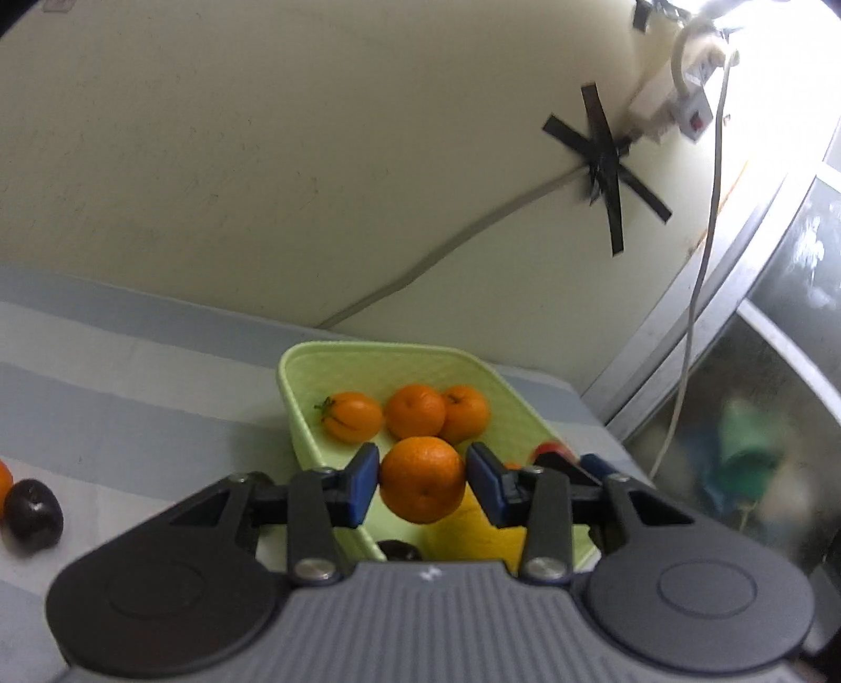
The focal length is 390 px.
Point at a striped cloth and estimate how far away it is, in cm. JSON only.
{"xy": [132, 399], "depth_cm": 17.2}
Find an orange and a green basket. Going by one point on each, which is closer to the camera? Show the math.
Orange: at (421, 473), depth: about 13.2 cm
Green basket: at (314, 371), depth: about 21.5 cm
Compare the depths: 13.2 < 21.5
Closer: orange
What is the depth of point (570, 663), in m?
0.038
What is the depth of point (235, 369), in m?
0.239
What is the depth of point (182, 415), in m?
0.184
